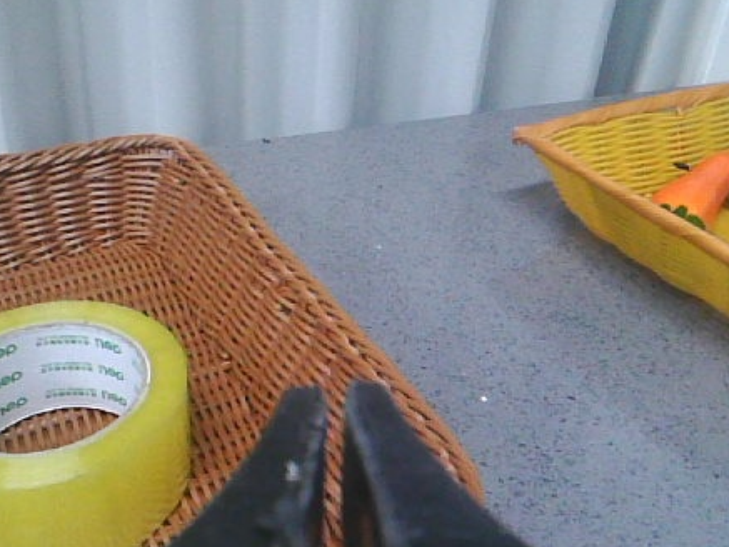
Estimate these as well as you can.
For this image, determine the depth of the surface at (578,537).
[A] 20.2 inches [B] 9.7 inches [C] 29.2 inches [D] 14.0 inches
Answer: [D] 14.0 inches
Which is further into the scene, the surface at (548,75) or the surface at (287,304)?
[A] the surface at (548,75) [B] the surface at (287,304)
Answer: [A] the surface at (548,75)
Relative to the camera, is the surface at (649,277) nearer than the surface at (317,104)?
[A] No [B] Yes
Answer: [B] Yes
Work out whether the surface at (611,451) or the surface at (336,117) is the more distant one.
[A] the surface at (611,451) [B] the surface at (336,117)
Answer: [B] the surface at (336,117)
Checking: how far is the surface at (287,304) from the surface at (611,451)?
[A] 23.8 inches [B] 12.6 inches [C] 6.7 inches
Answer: [C] 6.7 inches
